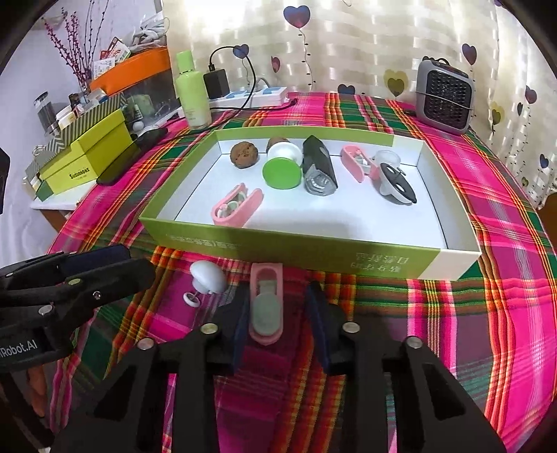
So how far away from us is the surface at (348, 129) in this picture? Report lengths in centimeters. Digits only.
19.3

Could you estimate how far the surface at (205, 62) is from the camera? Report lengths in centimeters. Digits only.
43.2

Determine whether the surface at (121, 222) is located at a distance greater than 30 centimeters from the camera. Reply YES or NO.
NO

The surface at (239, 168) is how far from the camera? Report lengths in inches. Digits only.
8.8

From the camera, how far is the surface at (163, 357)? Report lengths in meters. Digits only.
0.062

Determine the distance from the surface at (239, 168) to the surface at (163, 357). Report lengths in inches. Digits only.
7.8

